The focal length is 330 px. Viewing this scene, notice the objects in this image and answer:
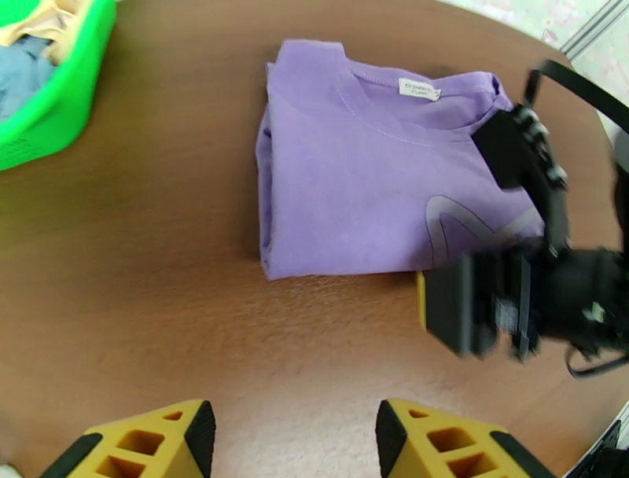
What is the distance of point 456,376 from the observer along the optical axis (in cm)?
23.7

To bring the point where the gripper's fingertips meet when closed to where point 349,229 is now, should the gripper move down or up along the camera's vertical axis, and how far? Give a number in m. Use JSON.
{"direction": "up", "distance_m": 0.061}

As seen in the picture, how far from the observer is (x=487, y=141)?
0.164 m

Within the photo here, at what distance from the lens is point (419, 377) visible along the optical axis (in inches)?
9.17

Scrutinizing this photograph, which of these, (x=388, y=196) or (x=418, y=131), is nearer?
(x=388, y=196)

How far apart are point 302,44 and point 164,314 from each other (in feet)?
0.772

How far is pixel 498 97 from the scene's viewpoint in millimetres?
271

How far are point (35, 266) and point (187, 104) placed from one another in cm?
18.9

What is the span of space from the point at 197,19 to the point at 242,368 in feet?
1.099

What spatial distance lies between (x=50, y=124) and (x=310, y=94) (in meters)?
0.204

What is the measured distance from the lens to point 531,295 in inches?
5.51

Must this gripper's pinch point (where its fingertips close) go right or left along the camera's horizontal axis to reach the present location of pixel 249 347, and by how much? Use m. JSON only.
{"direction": "left", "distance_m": 0.037}

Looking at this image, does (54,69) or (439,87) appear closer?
(54,69)

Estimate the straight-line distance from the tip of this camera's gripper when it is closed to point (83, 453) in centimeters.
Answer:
6.5

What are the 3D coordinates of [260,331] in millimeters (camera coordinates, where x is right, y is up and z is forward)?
(-27, -57, 223)

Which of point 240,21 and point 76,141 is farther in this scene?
point 240,21

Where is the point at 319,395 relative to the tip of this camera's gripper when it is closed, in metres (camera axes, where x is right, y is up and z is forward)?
(0.012, -0.056, 0.130)

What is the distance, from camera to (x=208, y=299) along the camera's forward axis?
22.2cm

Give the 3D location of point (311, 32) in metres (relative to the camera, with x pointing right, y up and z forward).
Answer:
(0.013, 0.221, 0.285)

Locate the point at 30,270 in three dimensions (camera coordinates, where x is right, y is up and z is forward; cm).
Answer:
(-22.2, -1.9, 20.1)

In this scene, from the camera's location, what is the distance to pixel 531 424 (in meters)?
0.239

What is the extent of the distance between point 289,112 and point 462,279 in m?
0.166

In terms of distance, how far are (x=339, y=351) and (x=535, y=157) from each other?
185 millimetres

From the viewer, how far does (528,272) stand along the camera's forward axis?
0.139 m

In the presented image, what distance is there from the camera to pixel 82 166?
0.225 metres
